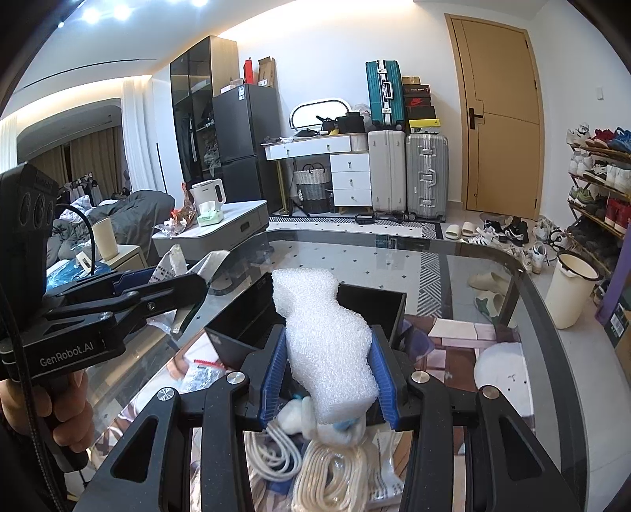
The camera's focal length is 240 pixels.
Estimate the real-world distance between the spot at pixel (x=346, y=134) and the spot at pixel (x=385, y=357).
2.04 m.
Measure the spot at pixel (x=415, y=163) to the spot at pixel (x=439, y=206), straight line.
0.40 m.
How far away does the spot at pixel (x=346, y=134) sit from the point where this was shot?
1.76 m.
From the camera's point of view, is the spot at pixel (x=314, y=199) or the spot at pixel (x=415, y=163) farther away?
The spot at pixel (x=314, y=199).
